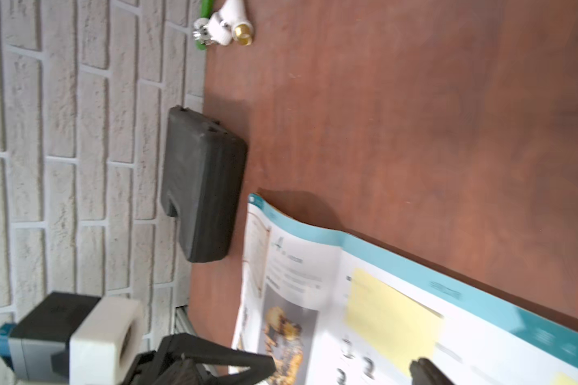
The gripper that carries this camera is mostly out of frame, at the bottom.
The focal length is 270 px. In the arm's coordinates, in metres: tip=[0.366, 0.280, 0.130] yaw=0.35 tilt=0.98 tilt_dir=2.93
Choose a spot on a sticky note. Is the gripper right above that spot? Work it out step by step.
Sticky note: pixel (387, 317)
Going straight down, the gripper lands at: (459, 309)
Offset right in the image ≈ -0.052 m
Offset up in the image ≈ -0.018 m
Image right, in the arm's axes = (cos(yaw), sin(yaw)) = (cos(0.35), sin(0.35)) = (0.939, 0.343)
Image up, in the arm's axes = (-sin(yaw), cos(yaw)) = (-0.343, 0.939)
Move = offset right · image right + offset up · image up = -0.052 · (0.939, 0.343) + (-0.018) · (-0.343, 0.939) = (-0.043, -0.035) m
Goal = tip + move = (0.366, 0.280) + (-0.043, -0.035) = (0.323, 0.245) m
Distance to move = √((-0.043)² + (-0.035)²) = 0.055 m
Lined up (within 0.02 m)? 0.055 ≥ 0.02, so no
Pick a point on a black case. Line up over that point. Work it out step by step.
Black case: pixel (206, 153)
Going straight down, the gripper lands at: (459, 309)
Offset right in the image ≈ -0.299 m
Offset up in the image ≈ 0.136 m
Image right, in the arm's axes = (cos(yaw), sin(yaw)) = (cos(0.35), sin(0.35)) = (0.939, 0.343)
Image up, in the arm's axes = (-sin(yaw), cos(yaw)) = (-0.343, 0.939)
Move = offset right · image right + offset up · image up = -0.299 · (0.939, 0.343) + 0.136 · (-0.343, 0.939) = (-0.327, 0.025) m
Goal = tip + move = (0.366, 0.280) + (-0.327, 0.025) = (0.039, 0.305) m
Distance to move = √((-0.327)² + 0.025²) = 0.328 m
Lined up already (within 0.02 m)? 0.328 ≥ 0.02, so no
